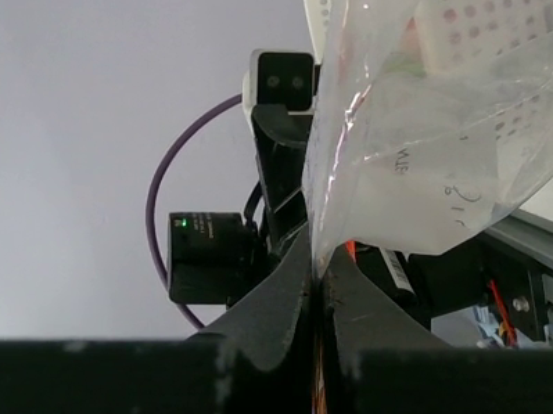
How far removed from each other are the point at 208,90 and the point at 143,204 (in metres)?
0.18

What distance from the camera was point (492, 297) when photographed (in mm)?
444

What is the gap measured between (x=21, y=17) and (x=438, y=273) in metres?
0.62

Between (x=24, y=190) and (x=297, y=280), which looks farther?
(x=24, y=190)

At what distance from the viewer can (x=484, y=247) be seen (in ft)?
1.44

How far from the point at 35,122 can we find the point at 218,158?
0.806ft

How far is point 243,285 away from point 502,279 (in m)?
0.20

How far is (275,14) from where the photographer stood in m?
0.75

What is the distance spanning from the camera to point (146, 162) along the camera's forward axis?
0.77 metres

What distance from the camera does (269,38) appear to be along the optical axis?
75.2cm

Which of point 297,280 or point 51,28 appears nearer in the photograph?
point 297,280

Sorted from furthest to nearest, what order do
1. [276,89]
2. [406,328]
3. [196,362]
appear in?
[276,89] > [406,328] > [196,362]

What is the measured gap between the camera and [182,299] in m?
0.38

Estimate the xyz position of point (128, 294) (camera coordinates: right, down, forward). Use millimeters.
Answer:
(-213, 127, 803)

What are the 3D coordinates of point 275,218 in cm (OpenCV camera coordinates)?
(0.0, 0.7, 31.9)

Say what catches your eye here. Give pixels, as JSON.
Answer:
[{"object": "bag", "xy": [496, 42]}]

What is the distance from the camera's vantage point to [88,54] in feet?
2.42

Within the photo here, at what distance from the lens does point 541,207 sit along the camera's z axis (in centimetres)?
34.8
